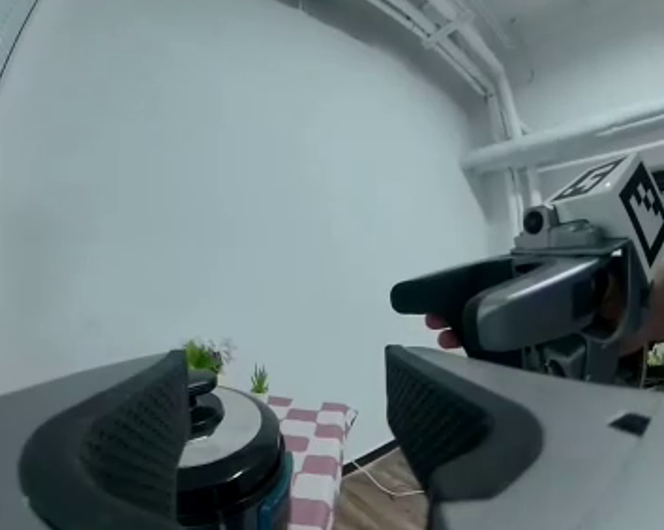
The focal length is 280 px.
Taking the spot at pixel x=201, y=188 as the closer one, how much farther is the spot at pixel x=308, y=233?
Roughly 12.3 in.
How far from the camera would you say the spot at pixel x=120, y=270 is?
Maybe 31.1 in.
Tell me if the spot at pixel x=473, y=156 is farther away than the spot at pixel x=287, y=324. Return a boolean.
true
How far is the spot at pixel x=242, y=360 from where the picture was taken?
Maybe 42.6 in.
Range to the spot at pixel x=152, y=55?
30.6 in from the camera.
